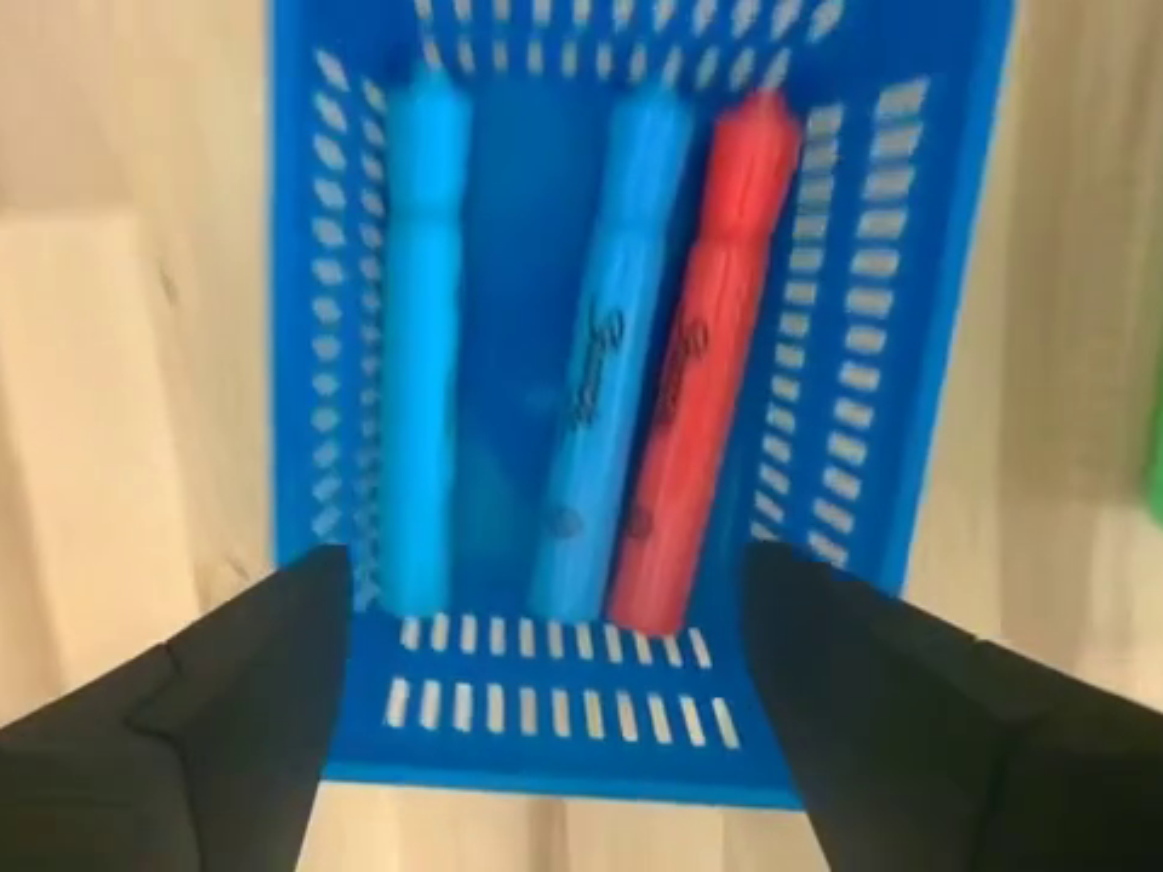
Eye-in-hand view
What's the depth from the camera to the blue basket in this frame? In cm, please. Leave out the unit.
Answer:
16.4
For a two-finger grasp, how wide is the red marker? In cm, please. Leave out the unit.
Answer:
1.7
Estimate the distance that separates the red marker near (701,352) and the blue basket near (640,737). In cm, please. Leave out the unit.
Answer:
8.3
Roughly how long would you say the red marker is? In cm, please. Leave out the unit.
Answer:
12.2
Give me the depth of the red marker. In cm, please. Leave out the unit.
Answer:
17.1
